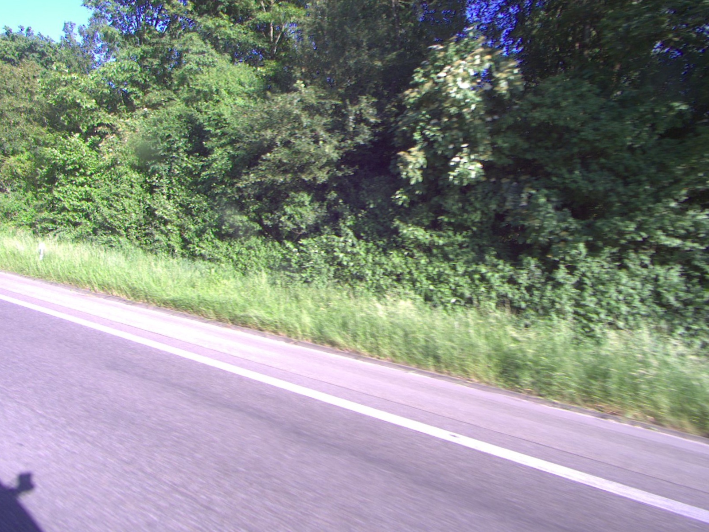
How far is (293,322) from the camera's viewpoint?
9612 millimetres

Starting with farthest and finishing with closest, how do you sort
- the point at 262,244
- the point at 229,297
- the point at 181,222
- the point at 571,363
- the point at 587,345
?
the point at 181,222 > the point at 262,244 > the point at 229,297 > the point at 587,345 > the point at 571,363

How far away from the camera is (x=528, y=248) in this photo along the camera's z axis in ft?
41.3

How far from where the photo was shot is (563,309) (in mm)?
10028

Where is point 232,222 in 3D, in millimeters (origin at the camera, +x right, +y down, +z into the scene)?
(-4315, -1493, 15340)

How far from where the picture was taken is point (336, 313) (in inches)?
433

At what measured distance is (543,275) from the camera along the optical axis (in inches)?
426

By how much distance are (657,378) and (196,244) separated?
583 inches

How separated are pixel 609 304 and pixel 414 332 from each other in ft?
14.8

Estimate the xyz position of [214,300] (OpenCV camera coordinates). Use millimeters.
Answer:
(-3516, 831, 10794)

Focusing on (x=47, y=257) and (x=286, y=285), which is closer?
(x=286, y=285)

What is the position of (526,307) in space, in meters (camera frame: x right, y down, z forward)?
(4.02, 0.95, 10.41)

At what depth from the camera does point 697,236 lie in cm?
1008

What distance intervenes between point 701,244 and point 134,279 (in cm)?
1438

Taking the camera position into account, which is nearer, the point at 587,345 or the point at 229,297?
the point at 587,345

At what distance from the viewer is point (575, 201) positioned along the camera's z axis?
36.2 ft

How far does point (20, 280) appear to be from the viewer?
566 inches

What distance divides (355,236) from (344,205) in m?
1.31

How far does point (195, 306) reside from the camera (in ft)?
36.2

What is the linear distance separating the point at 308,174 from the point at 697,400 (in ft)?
33.1

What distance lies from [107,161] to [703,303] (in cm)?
2310

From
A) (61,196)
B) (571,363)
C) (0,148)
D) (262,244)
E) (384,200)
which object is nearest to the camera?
(571,363)

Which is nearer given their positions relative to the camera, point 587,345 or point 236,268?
point 587,345
